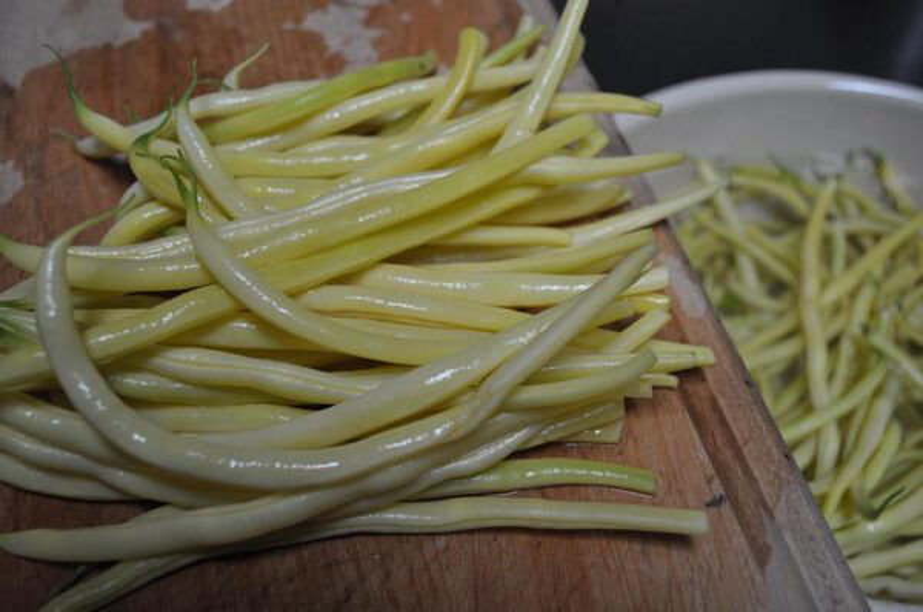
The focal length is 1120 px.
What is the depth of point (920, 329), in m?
0.411
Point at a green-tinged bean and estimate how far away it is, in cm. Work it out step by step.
Position in the image: (317, 99)
Edges: (206, 136), (434, 56)
Size in the image = sqrt((434 - 206)^2 + (136 - 56)^2) = 242 px
True size ≈ 7.5 cm
Depth = focal length * true size / size in the image = 1120 * 7.5 / 242 = 34.7 cm
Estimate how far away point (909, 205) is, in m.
0.447
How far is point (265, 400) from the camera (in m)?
0.307
